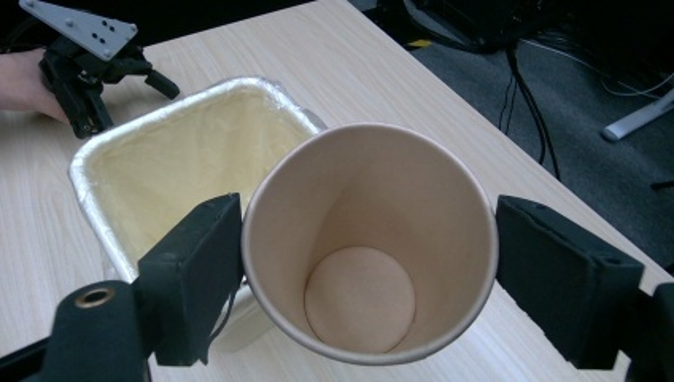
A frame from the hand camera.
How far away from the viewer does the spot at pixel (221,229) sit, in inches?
3.2 in

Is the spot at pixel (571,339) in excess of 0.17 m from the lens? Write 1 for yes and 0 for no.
0

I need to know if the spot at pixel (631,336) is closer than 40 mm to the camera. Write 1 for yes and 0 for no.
0

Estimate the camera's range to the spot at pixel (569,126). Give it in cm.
141.6 cm

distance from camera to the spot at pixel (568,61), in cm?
166.7 cm

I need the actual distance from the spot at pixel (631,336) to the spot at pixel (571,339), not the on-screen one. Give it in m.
0.010 m

